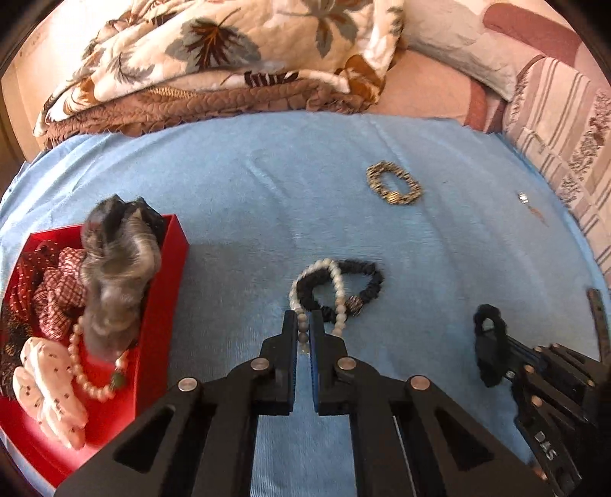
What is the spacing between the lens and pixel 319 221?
19.8 centimetres

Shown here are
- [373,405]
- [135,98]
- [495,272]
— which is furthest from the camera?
[135,98]

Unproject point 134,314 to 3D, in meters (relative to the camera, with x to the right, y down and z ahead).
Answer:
(-0.088, 0.030, 0.096)

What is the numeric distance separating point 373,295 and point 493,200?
25.3 cm

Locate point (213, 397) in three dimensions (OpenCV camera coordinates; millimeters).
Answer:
(-30, 47, 64)

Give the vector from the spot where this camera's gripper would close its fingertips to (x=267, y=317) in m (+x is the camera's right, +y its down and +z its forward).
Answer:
(-0.024, 0.005, 0.019)

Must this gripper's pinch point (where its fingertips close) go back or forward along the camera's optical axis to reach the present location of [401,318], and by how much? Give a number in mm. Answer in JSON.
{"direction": "forward", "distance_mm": 23}

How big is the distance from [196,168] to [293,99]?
215 millimetres

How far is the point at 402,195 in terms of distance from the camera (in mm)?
223

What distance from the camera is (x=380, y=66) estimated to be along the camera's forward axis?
279mm

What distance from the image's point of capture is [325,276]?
0.534ft

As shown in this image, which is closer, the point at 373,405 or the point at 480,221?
the point at 373,405

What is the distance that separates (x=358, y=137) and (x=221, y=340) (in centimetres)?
29.7

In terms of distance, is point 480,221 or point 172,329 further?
point 480,221

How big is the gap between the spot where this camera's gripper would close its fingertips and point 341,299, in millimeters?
30

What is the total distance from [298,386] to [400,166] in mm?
257

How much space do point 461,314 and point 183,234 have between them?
0.230 m

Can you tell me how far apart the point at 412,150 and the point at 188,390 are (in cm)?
35.3

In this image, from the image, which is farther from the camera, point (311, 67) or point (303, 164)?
point (311, 67)

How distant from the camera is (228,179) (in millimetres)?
223

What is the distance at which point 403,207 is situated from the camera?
216 mm

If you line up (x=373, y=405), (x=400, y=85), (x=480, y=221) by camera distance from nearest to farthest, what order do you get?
1. (x=373, y=405)
2. (x=480, y=221)
3. (x=400, y=85)

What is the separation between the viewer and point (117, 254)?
0.301 feet

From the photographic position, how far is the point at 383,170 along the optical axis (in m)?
0.238

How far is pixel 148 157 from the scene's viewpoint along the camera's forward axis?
250 mm

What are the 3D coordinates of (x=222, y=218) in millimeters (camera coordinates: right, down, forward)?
(-71, -34, 195)

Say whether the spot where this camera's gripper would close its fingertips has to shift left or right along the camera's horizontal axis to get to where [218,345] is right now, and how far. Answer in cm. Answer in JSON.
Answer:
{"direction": "left", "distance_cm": 5.4}
